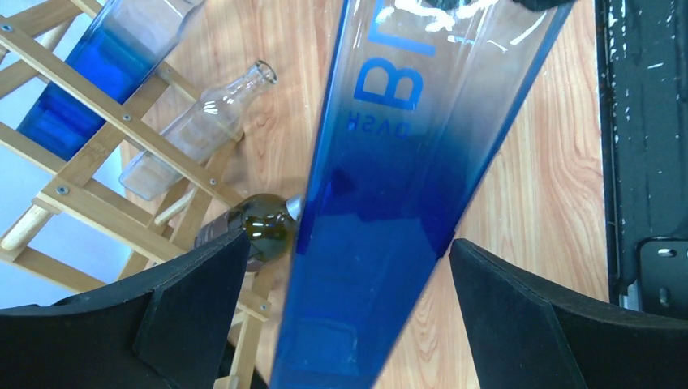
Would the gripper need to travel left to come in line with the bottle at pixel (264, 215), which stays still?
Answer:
yes
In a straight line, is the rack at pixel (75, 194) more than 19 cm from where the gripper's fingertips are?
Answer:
yes
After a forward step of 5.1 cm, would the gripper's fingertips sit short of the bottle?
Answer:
yes
